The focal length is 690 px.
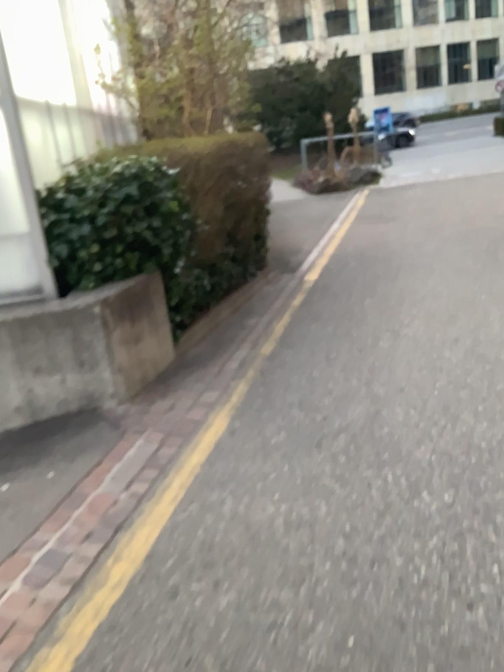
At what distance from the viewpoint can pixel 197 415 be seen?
12.7ft

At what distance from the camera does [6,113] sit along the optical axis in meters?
3.76

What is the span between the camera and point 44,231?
401cm

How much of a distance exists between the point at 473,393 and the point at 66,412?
2.33 meters

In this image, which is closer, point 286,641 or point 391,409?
point 286,641

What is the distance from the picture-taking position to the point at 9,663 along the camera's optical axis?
207 centimetres

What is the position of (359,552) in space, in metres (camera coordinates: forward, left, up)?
(2.39, -0.37, -0.74)

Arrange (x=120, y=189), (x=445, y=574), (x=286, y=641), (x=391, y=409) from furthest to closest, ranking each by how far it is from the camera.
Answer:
1. (x=120, y=189)
2. (x=391, y=409)
3. (x=445, y=574)
4. (x=286, y=641)

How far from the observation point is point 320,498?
279 centimetres

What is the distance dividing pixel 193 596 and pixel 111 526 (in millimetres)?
651

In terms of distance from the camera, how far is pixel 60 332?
390cm

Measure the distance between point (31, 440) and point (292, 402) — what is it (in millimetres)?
1451

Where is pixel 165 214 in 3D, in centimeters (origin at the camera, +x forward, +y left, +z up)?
(463, 59, 82)

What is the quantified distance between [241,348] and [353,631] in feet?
10.0

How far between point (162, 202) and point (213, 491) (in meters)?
2.29

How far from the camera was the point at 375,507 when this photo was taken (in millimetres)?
2654

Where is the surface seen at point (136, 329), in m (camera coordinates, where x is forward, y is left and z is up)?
(4.36, 0.73, 0.04)

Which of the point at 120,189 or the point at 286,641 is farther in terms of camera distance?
the point at 120,189

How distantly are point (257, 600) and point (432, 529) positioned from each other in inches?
27.1

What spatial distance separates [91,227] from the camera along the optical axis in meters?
4.11

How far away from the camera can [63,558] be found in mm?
2598

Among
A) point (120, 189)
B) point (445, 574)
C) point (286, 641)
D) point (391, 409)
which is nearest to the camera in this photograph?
point (286, 641)
